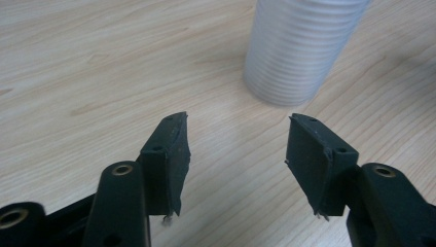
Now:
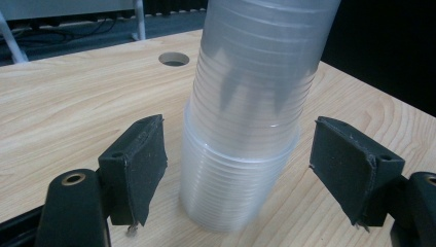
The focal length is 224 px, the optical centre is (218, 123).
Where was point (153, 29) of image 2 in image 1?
out of view
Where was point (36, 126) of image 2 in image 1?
[117, 22]
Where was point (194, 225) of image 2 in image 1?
[263, 100]
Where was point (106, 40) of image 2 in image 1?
out of view
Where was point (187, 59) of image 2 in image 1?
out of view
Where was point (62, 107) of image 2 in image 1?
[135, 9]
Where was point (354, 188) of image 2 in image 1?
on the gripper
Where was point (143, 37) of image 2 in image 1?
out of view
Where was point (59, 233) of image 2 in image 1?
on the gripper
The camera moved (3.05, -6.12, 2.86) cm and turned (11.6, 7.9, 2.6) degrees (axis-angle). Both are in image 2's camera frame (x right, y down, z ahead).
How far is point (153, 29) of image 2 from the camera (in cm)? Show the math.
Match in image 1: out of view, so can't triangulate
Depth ≈ 191.6 cm
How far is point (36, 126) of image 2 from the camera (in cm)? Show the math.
Match in image 1: (117, 22)
Lens distortion: small
Corrected for the turn = (117, 22) rotated by (-11.6, -7.9, -2.6) degrees = (82, 73)
Shift in y = 73 − 126 = -53 px
Pixels from centre = 73 − 123 = -50 px
Depth = (focal length × move down − pixels from centre × move ahead) / shift = (224 × (-6.12) − (-50) × 2.86) / (-53) = (-1370.88 − (-143)) / (-53) = -1227.88 / (-53) = 23.2 cm
